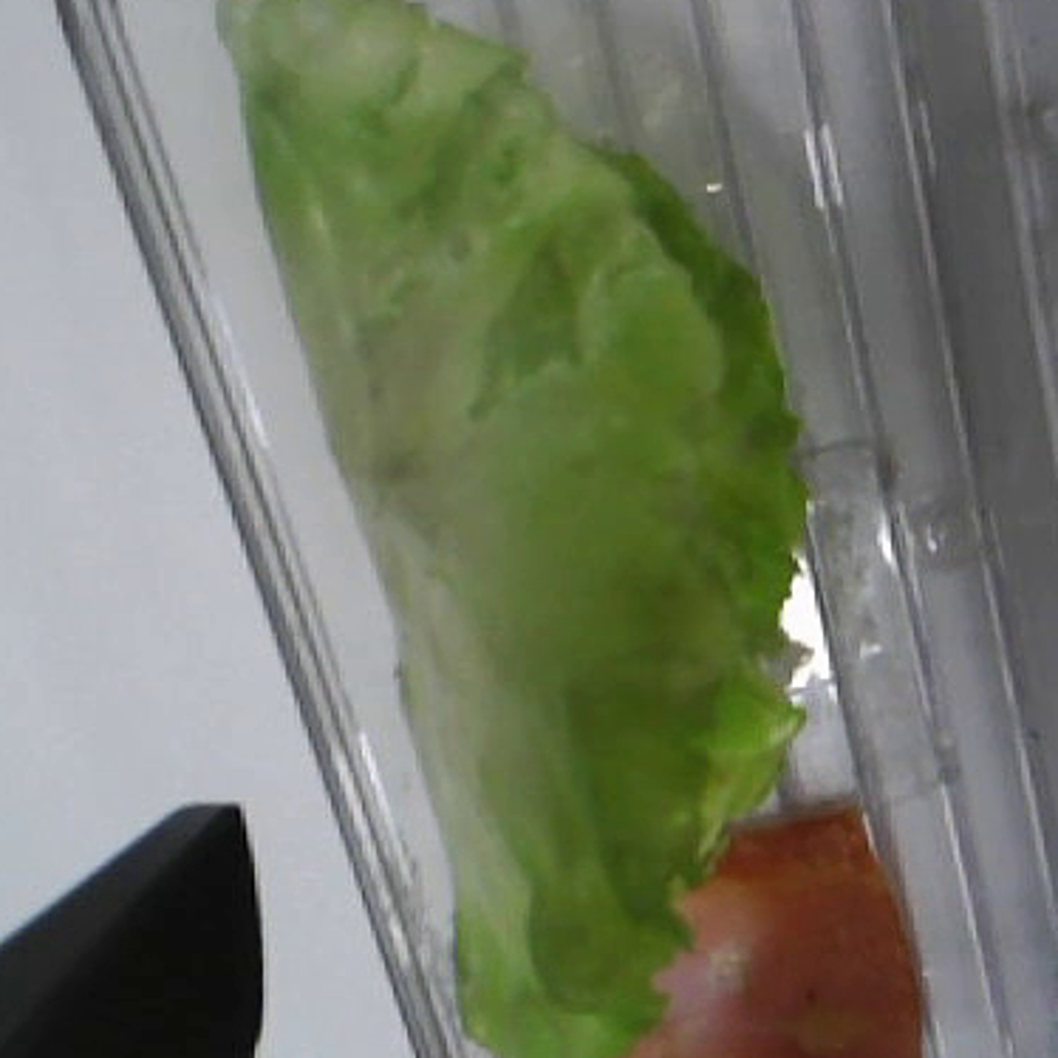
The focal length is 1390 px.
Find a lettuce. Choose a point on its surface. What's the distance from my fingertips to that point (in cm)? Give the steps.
Where the fingertips would meet: at (656, 896), depth ≈ 12.1 cm
Lettuce: at (544, 366), depth ≈ 11.9 cm
Forward = object depth - fingertip depth = 11.9 - 12.1 = -0.2 cm
Right of the fingertips ≈ -1.0 cm
Down from the fingertips ≈ -4.6 cm
Total distance = √(forward² + right² + down²) = √((-0.2)² + (-1.0)² + (-4.6)²) = 4.7 cm
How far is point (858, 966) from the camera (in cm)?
19.4
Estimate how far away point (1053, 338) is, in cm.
17.0
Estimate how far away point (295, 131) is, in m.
0.132
